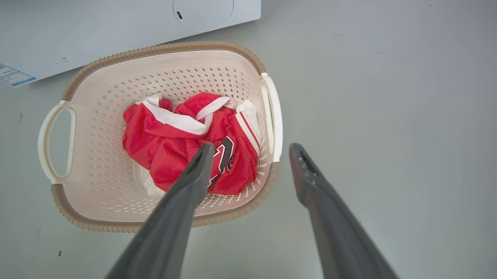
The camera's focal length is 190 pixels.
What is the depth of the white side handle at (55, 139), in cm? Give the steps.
Physical span ≈ 11.0 cm
Opposite edges: (53, 183), (58, 103)
Span in the image = √((58 − 53)² + (183 − 103)²) = 80 px
Depth = focal length × physical span / span in the image = 190 × 11.0 / 80 = 26.1 cm
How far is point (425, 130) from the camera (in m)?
0.370
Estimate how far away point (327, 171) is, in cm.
36.5
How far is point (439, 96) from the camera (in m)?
0.383
